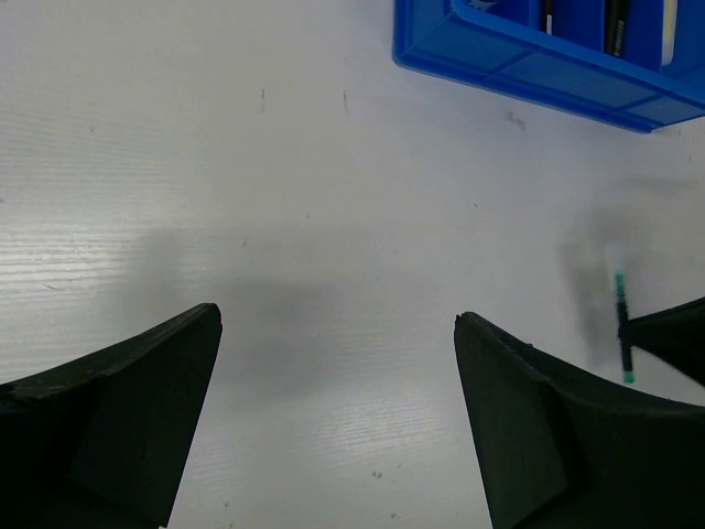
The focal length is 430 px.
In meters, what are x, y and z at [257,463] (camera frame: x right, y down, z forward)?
(-0.068, 0.139, 0.306)

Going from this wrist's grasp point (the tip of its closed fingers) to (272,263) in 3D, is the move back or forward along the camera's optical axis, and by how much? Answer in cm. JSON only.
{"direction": "forward", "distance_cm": 16.0}

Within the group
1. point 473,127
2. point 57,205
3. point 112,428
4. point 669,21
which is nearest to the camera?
point 112,428

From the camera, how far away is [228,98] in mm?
296

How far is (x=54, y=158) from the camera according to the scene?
0.833ft

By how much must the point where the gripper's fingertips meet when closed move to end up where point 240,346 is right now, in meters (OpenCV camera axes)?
(-0.072, 0.038, 0.151)

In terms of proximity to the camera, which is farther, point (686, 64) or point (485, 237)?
point (686, 64)

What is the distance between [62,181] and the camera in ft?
0.840

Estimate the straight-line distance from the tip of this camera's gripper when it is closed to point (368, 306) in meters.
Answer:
0.194

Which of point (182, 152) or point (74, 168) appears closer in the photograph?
point (74, 168)

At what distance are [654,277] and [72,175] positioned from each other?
0.574 m

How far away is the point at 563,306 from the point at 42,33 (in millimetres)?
468

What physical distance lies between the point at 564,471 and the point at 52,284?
11.12 inches

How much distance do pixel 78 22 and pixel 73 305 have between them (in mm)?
171

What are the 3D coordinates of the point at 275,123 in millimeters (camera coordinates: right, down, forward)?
(-55, -103, 309)

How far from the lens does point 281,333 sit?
313 millimetres

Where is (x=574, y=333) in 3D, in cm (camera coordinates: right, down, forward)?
(22.7, 6.6, 44.0)

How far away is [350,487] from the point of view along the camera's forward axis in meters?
0.337

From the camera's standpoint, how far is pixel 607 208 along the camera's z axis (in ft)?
1.508

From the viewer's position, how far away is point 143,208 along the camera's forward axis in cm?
27.4

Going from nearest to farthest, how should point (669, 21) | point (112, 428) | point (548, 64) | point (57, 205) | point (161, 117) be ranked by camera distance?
point (112, 428), point (57, 205), point (161, 117), point (548, 64), point (669, 21)

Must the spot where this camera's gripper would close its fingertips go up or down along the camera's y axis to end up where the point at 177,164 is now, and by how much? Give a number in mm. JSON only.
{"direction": "up", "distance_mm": 85}

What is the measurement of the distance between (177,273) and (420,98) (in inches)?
9.34

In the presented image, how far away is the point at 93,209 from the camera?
0.862 feet

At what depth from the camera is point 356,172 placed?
33.6cm

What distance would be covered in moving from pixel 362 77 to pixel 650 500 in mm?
336

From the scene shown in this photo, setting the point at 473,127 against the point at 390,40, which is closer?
the point at 390,40
